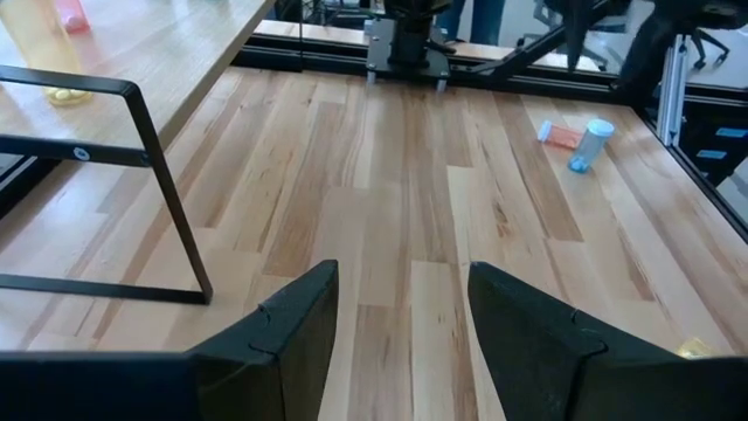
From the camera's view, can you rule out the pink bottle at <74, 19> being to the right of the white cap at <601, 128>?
yes
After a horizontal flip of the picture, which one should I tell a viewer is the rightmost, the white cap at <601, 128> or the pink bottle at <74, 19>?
the pink bottle
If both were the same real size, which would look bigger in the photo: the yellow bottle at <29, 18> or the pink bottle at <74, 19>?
the yellow bottle
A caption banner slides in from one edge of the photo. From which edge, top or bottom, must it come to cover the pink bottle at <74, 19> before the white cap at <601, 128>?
top
